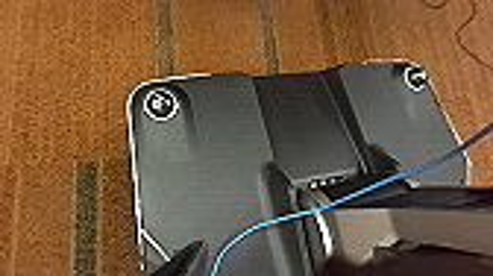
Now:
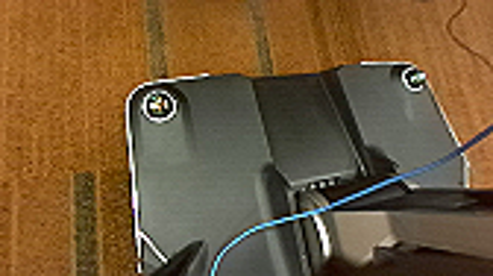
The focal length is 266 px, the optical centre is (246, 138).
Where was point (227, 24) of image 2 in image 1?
[236, 23]
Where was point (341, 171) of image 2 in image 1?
[342, 169]
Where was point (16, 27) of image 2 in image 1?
[28, 16]
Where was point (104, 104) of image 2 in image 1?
[110, 95]
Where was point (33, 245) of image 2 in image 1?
[34, 230]
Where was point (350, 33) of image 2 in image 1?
[358, 36]
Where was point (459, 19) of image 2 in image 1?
[468, 27]
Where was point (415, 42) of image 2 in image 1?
[423, 48]
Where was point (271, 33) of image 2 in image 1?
[279, 33]
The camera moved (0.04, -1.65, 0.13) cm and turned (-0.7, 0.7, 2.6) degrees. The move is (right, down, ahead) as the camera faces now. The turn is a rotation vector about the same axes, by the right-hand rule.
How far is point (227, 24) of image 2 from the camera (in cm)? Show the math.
Match in image 1: (236, 23)
Lens distortion: small
Without the rotation = (236, 23) rotated by (0.7, -0.7, -2.6) degrees = (227, 20)
Shift in y = 20 − 24 = -4 px, too small to triangulate
Depth ≈ 83.6 cm
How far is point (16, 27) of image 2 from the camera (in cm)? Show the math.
Match in image 1: (28, 16)
Lens distortion: small
Without the rotation = (28, 16) rotated by (0.7, -0.7, -2.6) degrees = (16, 21)
Shift in y = 21 − 27 = -6 px, too small to triangulate
Depth ≈ 69.3 cm
